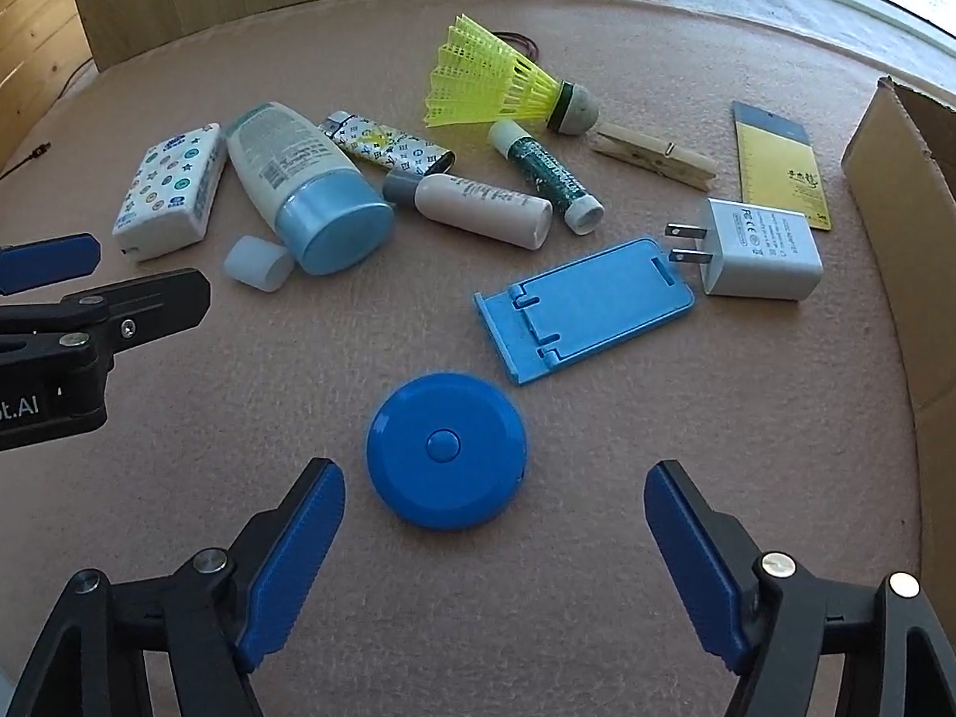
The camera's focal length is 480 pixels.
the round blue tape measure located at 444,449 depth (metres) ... 0.141
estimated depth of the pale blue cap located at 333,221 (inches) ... 6.6
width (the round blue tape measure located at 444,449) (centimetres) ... 4.9
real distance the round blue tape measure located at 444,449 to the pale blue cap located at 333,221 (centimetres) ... 9.3
